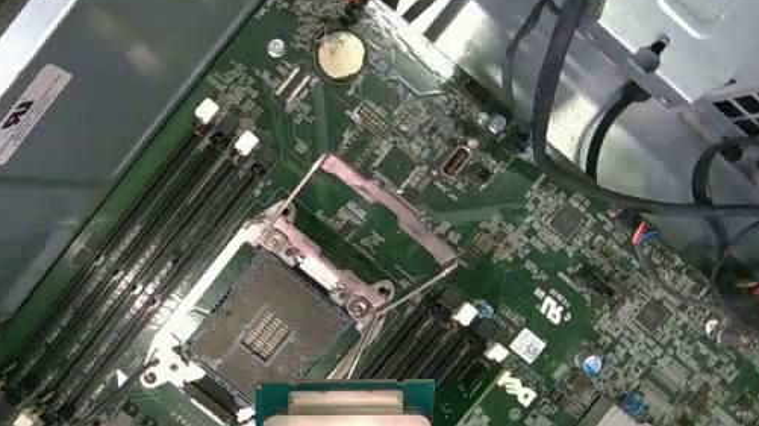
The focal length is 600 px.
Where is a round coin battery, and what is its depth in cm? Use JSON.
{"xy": [343, 53], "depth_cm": 25.4}
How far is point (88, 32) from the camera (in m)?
0.147
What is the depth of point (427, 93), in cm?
26.2
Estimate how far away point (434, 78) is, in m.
0.262
